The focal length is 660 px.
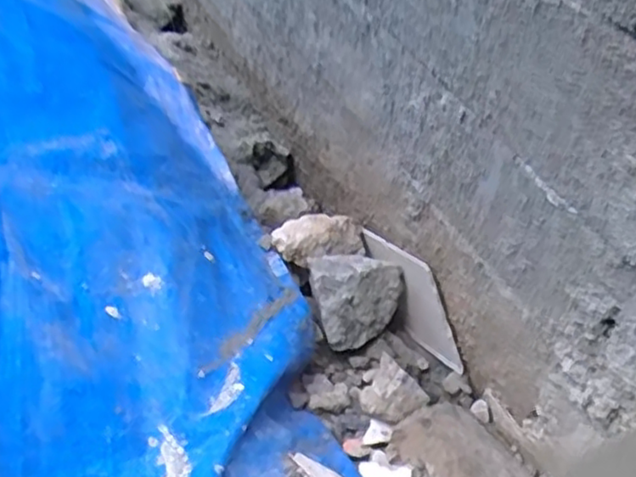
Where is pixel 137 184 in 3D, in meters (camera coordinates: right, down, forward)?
(-0.291, -0.087, 1.072)

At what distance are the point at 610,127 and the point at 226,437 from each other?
60.5 centimetres

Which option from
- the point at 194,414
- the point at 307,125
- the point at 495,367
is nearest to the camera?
the point at 194,414

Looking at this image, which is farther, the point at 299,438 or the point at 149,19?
the point at 149,19

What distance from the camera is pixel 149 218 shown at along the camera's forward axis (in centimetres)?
105.4

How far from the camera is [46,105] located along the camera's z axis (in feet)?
3.362

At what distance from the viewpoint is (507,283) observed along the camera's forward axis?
87.6cm

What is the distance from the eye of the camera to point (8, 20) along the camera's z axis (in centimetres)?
109.2

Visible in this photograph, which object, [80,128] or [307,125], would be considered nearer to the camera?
[80,128]

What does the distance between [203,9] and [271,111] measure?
14.21 inches

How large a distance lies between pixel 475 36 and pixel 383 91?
0.809ft

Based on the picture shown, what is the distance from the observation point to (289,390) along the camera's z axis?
106.5 centimetres

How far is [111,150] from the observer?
1.074 meters

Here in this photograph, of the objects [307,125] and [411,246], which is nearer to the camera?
[411,246]

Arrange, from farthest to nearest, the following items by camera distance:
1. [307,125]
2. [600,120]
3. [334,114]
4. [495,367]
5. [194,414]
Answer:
[307,125] → [334,114] → [495,367] → [194,414] → [600,120]

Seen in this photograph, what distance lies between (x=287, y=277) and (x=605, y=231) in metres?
0.589

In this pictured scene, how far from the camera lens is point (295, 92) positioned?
4.169 ft

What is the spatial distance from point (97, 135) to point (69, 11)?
315mm

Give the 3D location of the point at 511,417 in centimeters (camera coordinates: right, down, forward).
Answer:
(29.6, 27.3, 101.4)

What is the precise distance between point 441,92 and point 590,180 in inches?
9.55

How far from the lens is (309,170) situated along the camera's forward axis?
1.385 m

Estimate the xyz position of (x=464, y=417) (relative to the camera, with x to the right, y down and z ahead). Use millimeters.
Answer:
(229, 281, 1043)

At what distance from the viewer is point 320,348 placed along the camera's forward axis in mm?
1172
